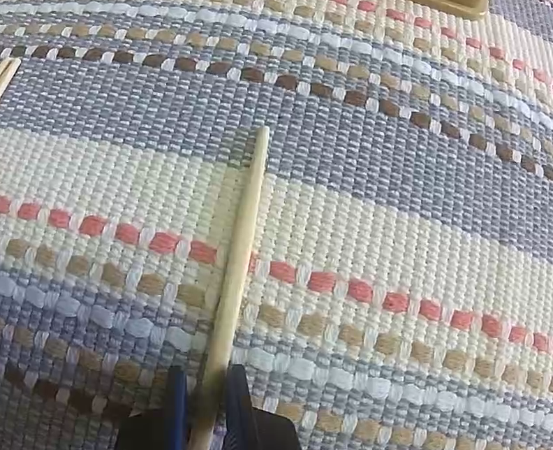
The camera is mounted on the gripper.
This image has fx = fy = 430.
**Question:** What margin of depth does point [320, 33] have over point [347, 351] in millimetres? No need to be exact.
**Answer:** ~36 mm

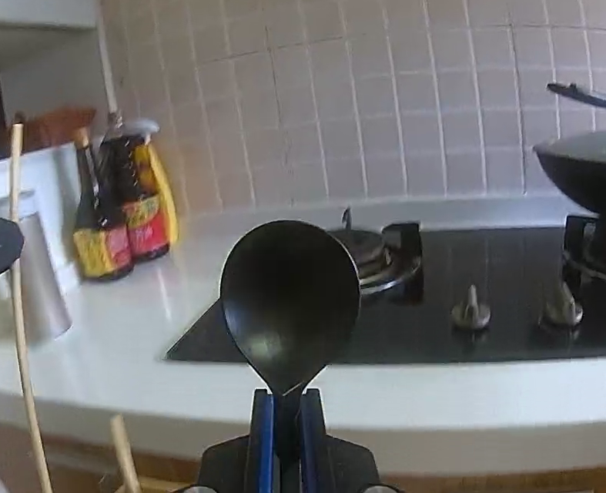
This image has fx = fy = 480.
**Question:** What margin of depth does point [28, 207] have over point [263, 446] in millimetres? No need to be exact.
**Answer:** ~433 mm

